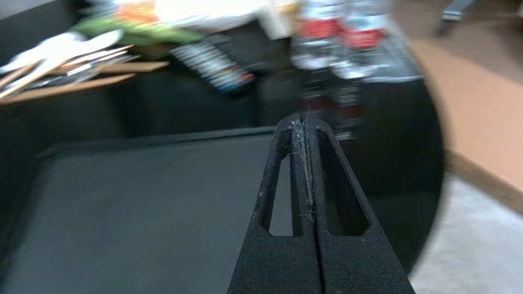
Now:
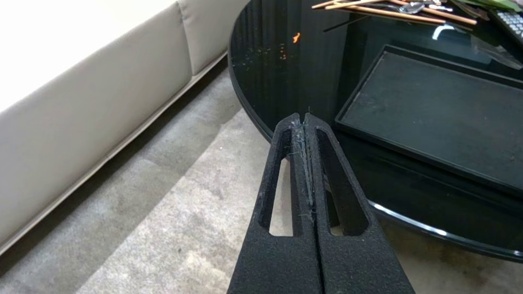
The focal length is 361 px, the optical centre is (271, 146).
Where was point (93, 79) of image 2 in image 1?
out of view
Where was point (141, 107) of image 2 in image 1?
hidden
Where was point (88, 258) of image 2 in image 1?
out of view
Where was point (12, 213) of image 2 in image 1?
out of view
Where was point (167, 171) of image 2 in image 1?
hidden
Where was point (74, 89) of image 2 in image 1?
out of view
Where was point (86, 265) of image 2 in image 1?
out of view
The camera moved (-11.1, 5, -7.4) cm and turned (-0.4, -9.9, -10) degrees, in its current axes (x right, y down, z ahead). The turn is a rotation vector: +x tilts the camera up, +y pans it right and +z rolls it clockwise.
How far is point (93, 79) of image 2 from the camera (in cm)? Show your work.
Same point in image 1: out of view, so can't triangulate
Estimated depth ≈ 81.3 cm
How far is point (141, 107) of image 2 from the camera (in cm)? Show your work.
Same point in image 1: hidden, so can't triangulate
Estimated depth ≈ 100.3 cm
